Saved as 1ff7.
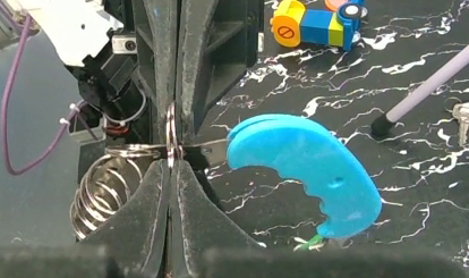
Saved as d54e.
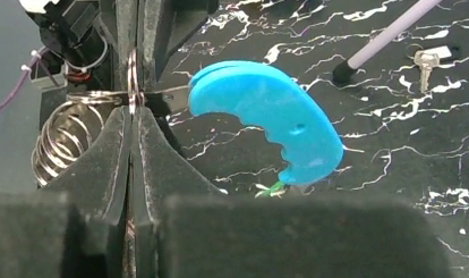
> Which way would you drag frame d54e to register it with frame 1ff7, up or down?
down
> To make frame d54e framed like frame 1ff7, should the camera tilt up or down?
up
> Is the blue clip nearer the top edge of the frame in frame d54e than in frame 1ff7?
yes
